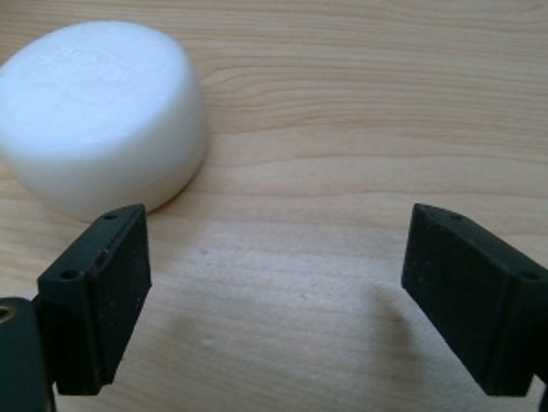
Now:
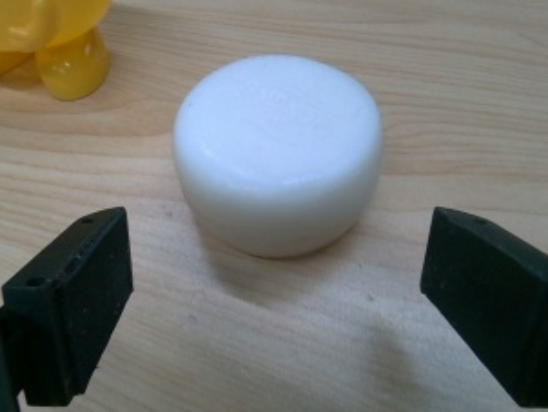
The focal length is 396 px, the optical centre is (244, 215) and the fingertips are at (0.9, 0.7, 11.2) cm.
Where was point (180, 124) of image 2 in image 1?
out of view
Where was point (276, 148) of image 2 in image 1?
[79, 109]
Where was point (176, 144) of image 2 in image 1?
out of view
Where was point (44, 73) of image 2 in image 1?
out of view
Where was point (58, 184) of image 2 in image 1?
out of view
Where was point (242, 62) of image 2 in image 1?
[61, 31]
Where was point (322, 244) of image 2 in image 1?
[155, 204]
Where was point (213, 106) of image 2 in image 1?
[24, 75]
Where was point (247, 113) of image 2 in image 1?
[56, 79]
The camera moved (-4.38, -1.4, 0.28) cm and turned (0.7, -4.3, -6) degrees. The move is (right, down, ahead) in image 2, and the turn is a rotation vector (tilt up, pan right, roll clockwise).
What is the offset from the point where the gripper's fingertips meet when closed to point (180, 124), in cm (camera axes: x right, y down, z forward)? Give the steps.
In image 1: out of view, so can't triangulate
Depth by eye ≈ 12.1 cm
Right of the camera = (x − centre x) × depth / focal length = (180 − 244) × 12.1 / 396 = -2.0 cm
Down from the camera = (y − centre y) × depth / focal length = (124 − 215) × 12.1 / 396 = -2.8 cm
From the fingertips = (right, down, depth) − fingertips = (-2.0, -2.8, 12.1) − (0.9, 0.7, 11.2) = (-2.9, -3.5, 0.9) cm
Would the fingertips close on that exact spot? no
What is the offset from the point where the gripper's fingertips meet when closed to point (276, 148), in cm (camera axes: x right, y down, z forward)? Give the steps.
In image 1: (79, 109)
Lens distortion: small
Corrected for the turn = (79, 109) rotated by (-0.7, 4.3, 6) degrees = (125, 102)
Parallax in x = 125 − 276 = -151 px
Pixels from centre = 125 − 244 = -119 px
Depth = (focal length × move right − pixels from centre × move ahead) / parallax = (396 × (-4.38) − (-119) × 0.28) / (-151) = (-1734.48 − (-33.32)) / (-151) = -1701.16 / (-151) = 11.3 cm
Right of the camera = (x − centre x) × depth / focal length = (276 − 244) × 11.3 / 396 = 0.9 cm
Down from the camera = (y − centre y) × depth / focal length = (148 − 215) × 11.3 / 396 = -1.9 cm
From the fingertips = (right, down, depth) − fingertips = (0.9, -1.9, 11.3) − (0.9, 0.7, 11.2) = (0.0, -2.6, 0.1) cm
Would the fingertips close on that exact spot? no
